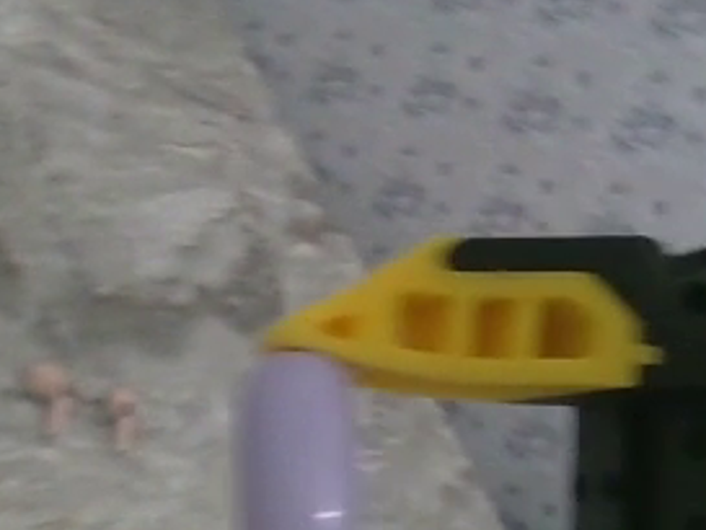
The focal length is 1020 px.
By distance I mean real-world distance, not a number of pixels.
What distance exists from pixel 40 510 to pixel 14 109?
234 millimetres

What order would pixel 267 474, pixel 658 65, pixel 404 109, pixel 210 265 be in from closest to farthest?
pixel 267 474
pixel 210 265
pixel 658 65
pixel 404 109

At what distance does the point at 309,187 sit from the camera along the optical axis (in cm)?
81.5

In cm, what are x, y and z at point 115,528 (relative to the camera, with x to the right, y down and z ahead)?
(-10.6, 11.8, 43.9)

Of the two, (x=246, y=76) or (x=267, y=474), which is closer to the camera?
(x=267, y=474)

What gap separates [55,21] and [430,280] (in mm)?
511

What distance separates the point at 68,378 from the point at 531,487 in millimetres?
498

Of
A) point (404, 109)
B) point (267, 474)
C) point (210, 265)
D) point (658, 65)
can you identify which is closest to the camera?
point (267, 474)

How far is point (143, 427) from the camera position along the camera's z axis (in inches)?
19.41

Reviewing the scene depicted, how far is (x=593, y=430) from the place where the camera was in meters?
0.223

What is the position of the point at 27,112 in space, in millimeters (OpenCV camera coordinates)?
(-179, -83, 549)

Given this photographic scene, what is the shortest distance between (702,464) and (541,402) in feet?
0.101

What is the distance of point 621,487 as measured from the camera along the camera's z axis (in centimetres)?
21.0

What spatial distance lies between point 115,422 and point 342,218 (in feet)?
1.490

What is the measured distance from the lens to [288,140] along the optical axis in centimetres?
83.5

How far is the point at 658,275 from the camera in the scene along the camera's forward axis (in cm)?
17.7

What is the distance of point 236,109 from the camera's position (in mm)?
782

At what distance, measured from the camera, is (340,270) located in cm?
78.7

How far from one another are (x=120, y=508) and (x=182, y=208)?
239mm

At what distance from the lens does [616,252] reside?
0.178 meters

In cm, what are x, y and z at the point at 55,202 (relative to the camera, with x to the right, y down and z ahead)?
(-15.7, -3.3, 52.9)

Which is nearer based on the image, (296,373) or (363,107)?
(296,373)
